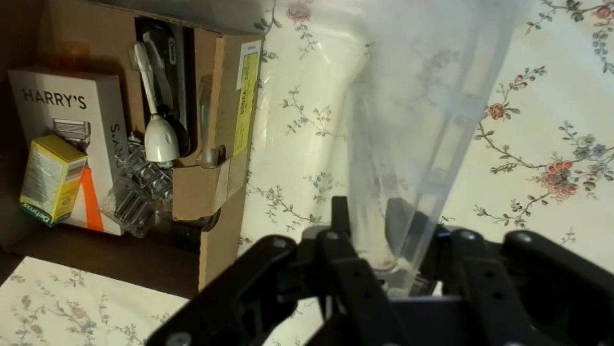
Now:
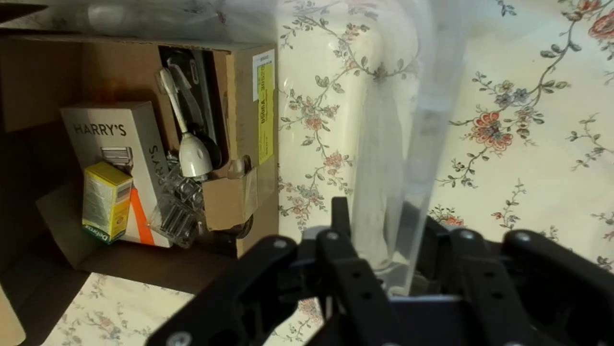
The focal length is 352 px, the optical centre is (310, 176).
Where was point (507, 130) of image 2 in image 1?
[574, 184]
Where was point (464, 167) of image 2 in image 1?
[522, 211]
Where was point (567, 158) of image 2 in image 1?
out of view
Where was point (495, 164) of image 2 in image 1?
[553, 213]
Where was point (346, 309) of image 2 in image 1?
on the gripper
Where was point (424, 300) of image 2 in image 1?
on the gripper
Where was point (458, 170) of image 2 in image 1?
[515, 214]
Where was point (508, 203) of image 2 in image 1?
hidden
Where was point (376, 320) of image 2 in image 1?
on the gripper
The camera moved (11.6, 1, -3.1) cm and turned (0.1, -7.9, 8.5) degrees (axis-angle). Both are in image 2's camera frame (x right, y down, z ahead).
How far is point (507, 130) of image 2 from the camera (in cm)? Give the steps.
Same point in image 1: (574, 184)
Lens distortion: small
Corrected for the turn = (574, 184) rotated by (-0.1, 7.9, -8.5) degrees = (657, 138)
Parallax in x = 657 − 507 = 150 px
Pixels from centre = 657 − 310 = 347 px
Depth = (focal length × move right − pixels from centre × move ahead) / parallax = (352 × 11.6 − 347 × (-3.1)) / 150 = (4083.2 − (-1075.7)) / 150 = 5158.9 / 150 = 34.4 cm
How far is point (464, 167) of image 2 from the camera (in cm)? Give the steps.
Same point in image 1: (522, 211)
Lens distortion: small
Corrected for the turn = (522, 211) rotated by (-0.1, 7.9, -8.5) degrees = (598, 176)
Parallax in x = 598 − 464 = 134 px
Pixels from centre = 598 − 310 = 288 px
Depth = (focal length × move right − pixels from centre × move ahead) / parallax = (352 × 11.6 − 288 × (-3.1)) / 134 = (4083.2 − (-892.8)) / 134 = 4976 / 134 = 37.1 cm
